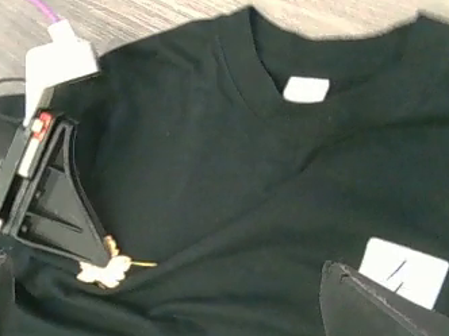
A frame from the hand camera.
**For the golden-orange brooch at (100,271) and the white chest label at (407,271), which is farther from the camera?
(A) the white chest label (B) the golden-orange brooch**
B

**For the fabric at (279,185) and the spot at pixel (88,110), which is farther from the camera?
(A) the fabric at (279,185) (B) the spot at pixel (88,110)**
B

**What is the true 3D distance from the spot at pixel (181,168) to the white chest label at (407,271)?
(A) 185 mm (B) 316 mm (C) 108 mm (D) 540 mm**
A

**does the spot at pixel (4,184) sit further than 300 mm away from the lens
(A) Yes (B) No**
A

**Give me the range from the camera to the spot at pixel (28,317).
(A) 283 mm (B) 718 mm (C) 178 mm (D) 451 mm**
D

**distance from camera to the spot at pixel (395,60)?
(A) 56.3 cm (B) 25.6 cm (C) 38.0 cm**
C

